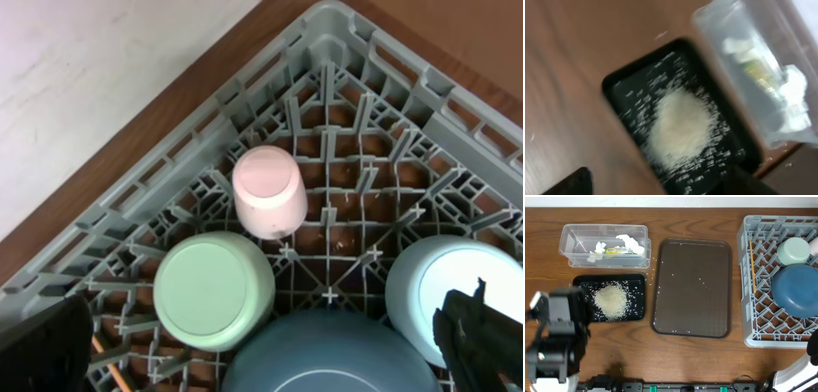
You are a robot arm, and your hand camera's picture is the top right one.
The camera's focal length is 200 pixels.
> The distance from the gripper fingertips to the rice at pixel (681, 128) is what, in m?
0.272 meters
